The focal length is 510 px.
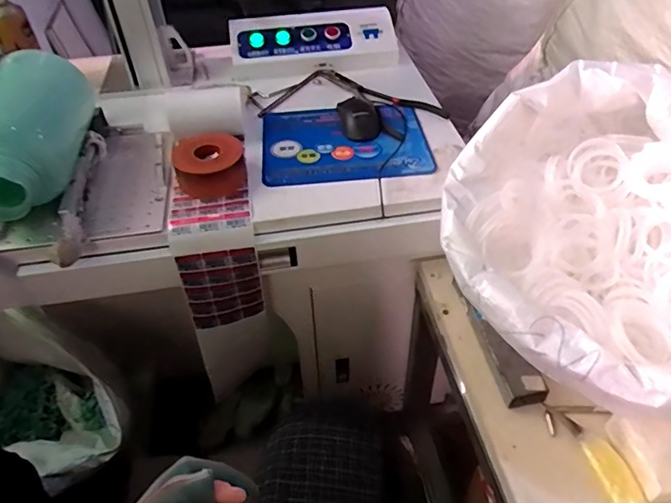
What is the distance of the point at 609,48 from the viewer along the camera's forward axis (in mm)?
828

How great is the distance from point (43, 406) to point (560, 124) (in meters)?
1.16

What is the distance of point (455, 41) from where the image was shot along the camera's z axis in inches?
51.91

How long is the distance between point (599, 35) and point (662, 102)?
36.0cm

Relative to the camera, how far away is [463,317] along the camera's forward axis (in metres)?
0.68

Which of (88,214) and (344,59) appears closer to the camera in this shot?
(88,214)

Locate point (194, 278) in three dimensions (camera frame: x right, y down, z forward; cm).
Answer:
(-19.6, 3.7, 70.4)

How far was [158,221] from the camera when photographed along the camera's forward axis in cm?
69.2

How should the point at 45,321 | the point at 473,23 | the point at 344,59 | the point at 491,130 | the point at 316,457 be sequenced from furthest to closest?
the point at 473,23 > the point at 344,59 > the point at 45,321 > the point at 491,130 > the point at 316,457

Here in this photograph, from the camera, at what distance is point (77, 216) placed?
672 mm

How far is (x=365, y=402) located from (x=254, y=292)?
17.37 inches

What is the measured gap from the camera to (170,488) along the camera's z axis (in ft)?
1.10

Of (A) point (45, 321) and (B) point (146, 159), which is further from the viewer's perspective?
(A) point (45, 321)

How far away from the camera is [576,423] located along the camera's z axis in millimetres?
578

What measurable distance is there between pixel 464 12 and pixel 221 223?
934 mm

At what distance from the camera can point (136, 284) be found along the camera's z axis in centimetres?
71.5

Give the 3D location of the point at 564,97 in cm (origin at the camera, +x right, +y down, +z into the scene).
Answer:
(26.3, -17.7, 58.0)

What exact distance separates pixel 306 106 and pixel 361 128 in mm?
157

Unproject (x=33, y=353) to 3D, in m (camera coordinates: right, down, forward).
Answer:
(-0.597, 0.201, 1.000)

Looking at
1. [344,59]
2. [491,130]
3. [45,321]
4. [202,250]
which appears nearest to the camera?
[491,130]

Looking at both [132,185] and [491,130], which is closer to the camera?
[491,130]

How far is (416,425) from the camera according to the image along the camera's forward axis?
104.9 centimetres

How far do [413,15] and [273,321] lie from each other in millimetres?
1112
